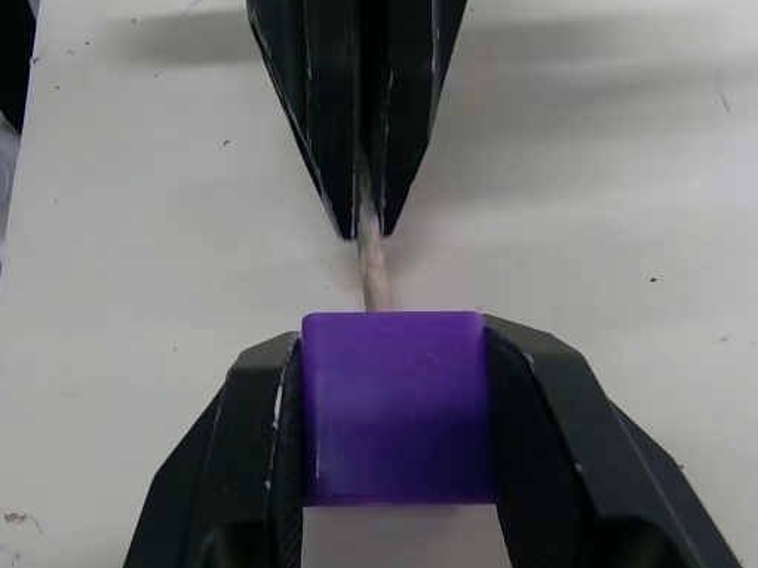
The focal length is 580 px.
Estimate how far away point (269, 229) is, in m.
0.13
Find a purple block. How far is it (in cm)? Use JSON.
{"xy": [396, 386], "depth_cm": 8.3}
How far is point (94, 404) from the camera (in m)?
0.11
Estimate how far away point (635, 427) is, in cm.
6.5
